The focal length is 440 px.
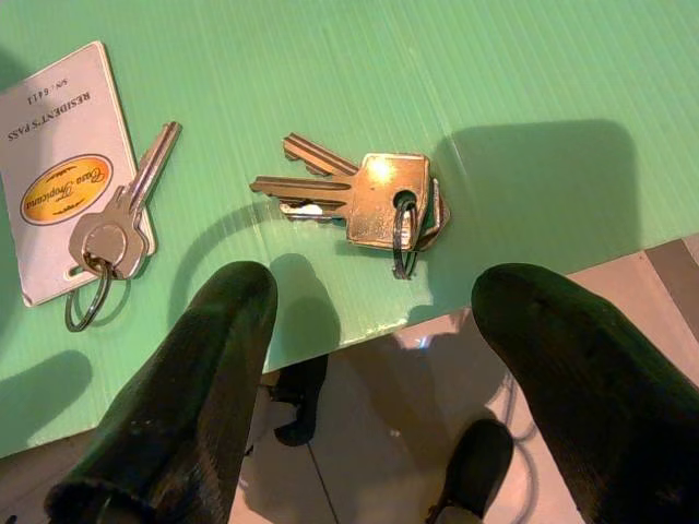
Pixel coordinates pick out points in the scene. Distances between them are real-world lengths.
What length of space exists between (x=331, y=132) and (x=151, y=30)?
3.22 inches

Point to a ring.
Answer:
(398, 236)

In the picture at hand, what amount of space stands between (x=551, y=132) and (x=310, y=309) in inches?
3.26

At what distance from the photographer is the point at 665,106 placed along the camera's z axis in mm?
111

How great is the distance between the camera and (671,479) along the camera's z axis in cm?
5.5

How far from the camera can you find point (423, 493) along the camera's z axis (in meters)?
0.589

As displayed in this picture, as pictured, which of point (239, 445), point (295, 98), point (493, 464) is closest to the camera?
point (239, 445)

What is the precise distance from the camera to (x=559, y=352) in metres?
0.071

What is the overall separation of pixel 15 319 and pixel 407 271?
0.138m

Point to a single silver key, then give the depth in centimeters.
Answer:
(110, 235), 14.0 centimeters

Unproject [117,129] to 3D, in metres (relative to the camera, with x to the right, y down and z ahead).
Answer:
(-0.080, -0.044, 0.150)

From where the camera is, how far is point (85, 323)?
0.428 ft

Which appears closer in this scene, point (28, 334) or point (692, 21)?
point (692, 21)

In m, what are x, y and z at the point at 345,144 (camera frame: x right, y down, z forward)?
(-0.002, -0.034, 0.131)

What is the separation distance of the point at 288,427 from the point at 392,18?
1.941 ft

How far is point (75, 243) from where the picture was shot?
0.143 meters

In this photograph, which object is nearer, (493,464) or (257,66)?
(257,66)

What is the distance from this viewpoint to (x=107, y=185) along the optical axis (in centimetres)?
14.7

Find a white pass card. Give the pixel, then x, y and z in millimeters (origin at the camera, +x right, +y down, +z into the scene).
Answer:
(60,152), at (-102, -37, 153)

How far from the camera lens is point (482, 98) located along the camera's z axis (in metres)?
0.123
